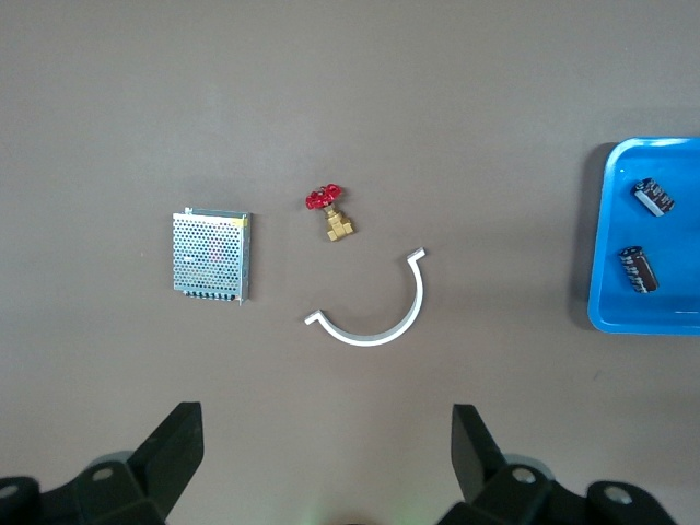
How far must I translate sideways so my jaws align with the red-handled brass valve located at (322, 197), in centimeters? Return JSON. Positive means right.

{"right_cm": -3.2}

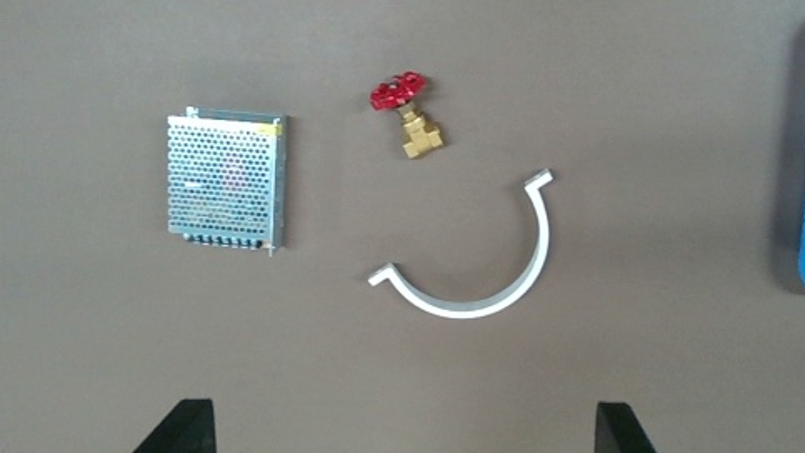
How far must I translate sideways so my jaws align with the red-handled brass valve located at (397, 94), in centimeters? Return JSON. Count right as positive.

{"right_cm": -3.2}

